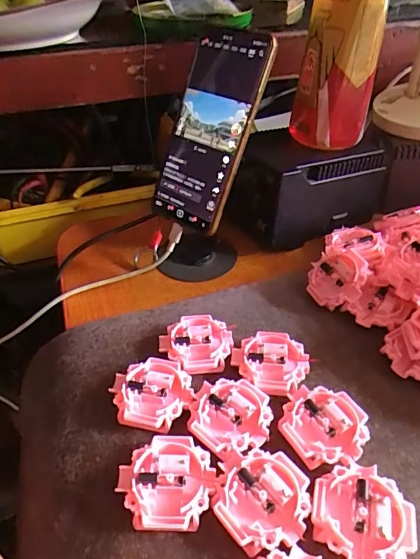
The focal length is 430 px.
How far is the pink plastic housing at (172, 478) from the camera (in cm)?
25.3
